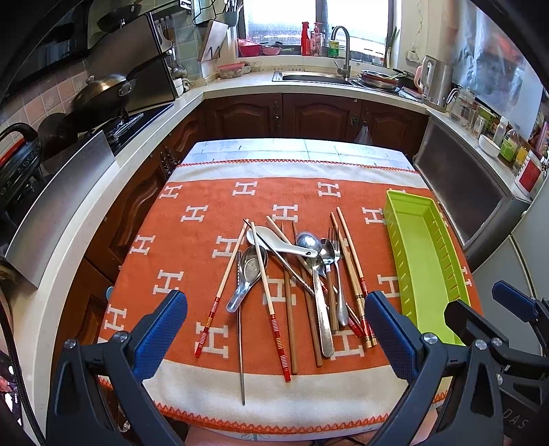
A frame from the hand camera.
Query: Please determine whether the orange towel @ column 206, row 213 is closer to the camera than the white ceramic spoon @ column 275, row 240.
Result: No
Query: Would you say the sink @ column 316, row 77 is behind the point at column 192, row 165, depth-wise, from the camera's view?
Result: Yes
Query: Can you tell if the point at column 387, row 347 is more than 6 inches away from the camera?
Result: No
Query: Compare the depth of the point at column 427, row 292 and the point at column 308, row 204; which is closer to the camera? Use a full sentence.
Result: Looking at the point at column 427, row 292 and the point at column 308, row 204, what sits nearer the lens is the point at column 427, row 292.
Query: Taking 30 inches as the threshold, is the point at column 289, row 222 beyond it from the camera?
Result: No
Query: Compute the depth of the point at column 433, row 283 in camera coordinates. I need it in inches. Use a full sentence.
Result: The depth of the point at column 433, row 283 is 10.8 inches.
Query: How far away from the viewer does the point at column 140, row 269 sit? I need it in inches. Use a full sentence.
Result: The depth of the point at column 140, row 269 is 12.2 inches.
